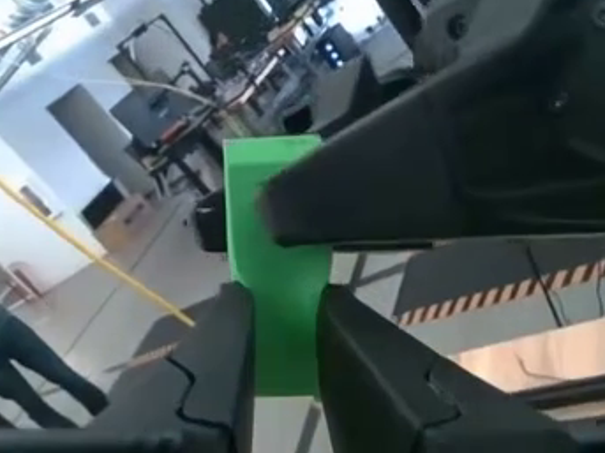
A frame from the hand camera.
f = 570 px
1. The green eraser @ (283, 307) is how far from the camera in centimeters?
10.5 cm
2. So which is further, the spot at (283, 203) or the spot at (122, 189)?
the spot at (122, 189)
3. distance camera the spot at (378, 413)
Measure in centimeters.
7.2 cm
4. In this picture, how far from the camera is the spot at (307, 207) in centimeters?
9.7 cm
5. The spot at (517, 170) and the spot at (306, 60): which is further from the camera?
the spot at (306, 60)
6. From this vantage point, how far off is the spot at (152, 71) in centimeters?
506.5 cm
